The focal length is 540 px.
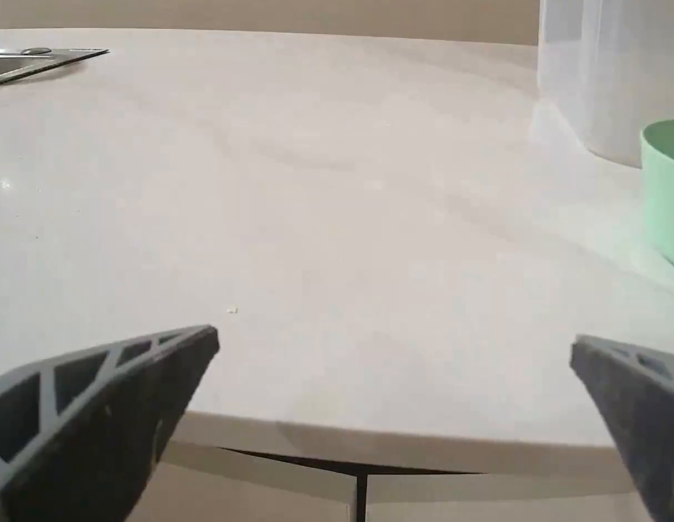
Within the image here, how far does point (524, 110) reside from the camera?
1.443 feet

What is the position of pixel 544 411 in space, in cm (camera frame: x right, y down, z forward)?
(5.5, 4.1, 14.1)

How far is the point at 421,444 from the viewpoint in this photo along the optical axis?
0.136m

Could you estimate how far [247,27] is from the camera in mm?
1137

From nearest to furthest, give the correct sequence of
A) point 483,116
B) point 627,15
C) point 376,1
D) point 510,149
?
point 627,15
point 510,149
point 483,116
point 376,1

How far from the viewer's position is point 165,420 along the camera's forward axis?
9.8 centimetres

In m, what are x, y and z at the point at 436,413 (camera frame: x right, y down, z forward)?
(0.025, 0.040, 0.142)

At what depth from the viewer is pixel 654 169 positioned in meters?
0.193

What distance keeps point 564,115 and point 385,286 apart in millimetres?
314

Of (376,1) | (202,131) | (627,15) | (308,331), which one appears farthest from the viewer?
(376,1)

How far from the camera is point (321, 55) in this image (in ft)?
2.224

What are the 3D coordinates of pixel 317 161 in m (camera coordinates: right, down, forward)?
(-0.013, -0.058, 0.318)

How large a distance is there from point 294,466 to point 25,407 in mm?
78

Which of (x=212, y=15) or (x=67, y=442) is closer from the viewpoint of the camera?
(x=67, y=442)

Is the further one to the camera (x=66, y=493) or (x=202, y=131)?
(x=202, y=131)

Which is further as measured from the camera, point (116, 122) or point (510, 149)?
point (116, 122)

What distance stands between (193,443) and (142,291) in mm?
69

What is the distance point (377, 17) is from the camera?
1.092 meters

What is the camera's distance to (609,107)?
1.006 ft

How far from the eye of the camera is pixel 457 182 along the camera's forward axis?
0.942ft

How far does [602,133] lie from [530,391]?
0.773 ft

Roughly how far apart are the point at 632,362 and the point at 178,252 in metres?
0.173

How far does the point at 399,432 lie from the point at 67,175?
244mm
